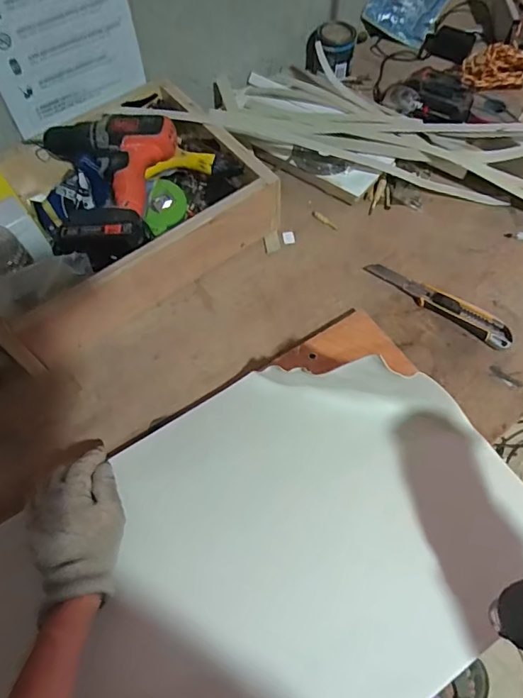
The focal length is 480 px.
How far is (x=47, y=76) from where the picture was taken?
2.068ft

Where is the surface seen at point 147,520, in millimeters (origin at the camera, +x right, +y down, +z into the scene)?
(-117, 176, 490)

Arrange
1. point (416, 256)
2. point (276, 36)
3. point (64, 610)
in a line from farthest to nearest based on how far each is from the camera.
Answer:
point (276, 36)
point (416, 256)
point (64, 610)

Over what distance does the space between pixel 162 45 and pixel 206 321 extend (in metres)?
0.408

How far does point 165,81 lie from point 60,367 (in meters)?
0.459

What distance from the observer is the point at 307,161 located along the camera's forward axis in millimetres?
750

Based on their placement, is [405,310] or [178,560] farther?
[405,310]

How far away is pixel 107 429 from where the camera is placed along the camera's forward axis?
1.934ft

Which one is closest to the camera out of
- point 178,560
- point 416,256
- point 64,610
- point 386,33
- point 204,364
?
point 64,610

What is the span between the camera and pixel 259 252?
0.697m

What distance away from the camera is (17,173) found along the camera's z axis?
722mm

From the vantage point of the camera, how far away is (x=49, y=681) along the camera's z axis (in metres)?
0.366

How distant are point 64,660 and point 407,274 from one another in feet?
1.937

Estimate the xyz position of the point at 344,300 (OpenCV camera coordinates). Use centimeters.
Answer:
(11.6, -6.8, 66.5)

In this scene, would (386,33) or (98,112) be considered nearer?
(98,112)

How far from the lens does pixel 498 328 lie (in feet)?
2.020

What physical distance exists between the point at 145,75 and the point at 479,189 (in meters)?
0.534

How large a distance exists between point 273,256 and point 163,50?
1.112ft

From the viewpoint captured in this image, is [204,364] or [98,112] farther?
[98,112]

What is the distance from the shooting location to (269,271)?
2.244ft

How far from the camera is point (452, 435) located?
1.742ft

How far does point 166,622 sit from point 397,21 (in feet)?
3.375

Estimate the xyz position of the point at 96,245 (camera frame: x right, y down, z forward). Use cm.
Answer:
(-20.6, -12.8, 59.1)
